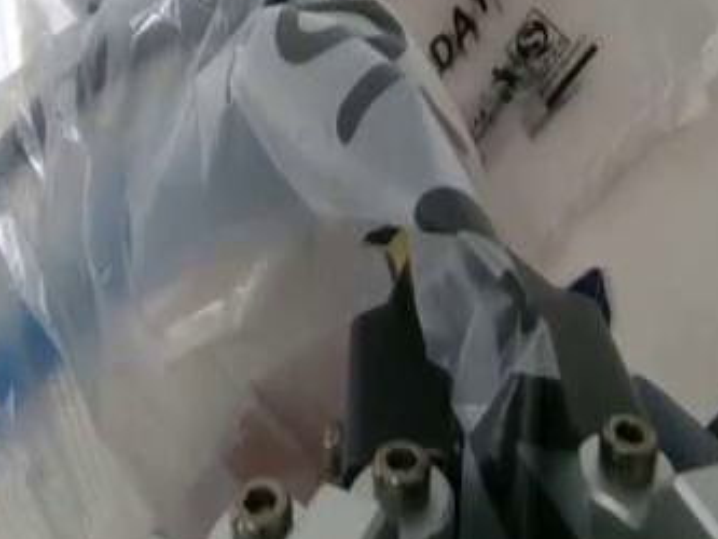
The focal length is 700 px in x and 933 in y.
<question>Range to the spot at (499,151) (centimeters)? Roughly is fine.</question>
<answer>That's 41cm.</answer>
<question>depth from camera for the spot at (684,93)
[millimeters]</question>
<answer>Estimated at 382mm.</answer>
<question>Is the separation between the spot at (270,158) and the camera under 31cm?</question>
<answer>yes</answer>
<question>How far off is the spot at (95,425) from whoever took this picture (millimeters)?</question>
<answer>I'd estimate 192mm.</answer>
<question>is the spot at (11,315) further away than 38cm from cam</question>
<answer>no</answer>
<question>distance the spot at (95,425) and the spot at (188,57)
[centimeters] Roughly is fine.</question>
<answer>roughly 8cm</answer>
